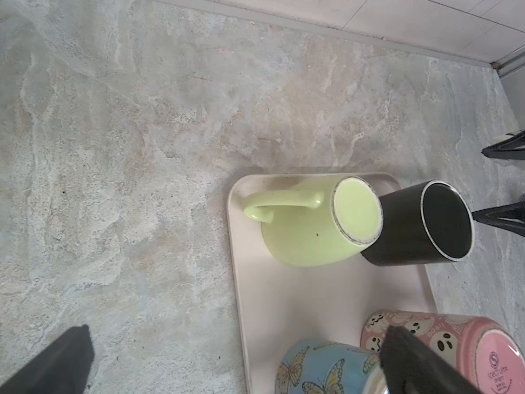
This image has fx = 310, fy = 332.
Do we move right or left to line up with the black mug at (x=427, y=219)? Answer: Right.
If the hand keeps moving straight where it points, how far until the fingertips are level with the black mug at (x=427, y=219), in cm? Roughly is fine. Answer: 21 cm.
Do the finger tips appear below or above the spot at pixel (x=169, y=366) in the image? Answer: Above.
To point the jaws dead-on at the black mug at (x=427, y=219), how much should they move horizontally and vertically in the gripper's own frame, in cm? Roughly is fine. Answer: Right by 21 cm, then down by 12 cm.
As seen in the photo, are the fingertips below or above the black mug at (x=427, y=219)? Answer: Below.
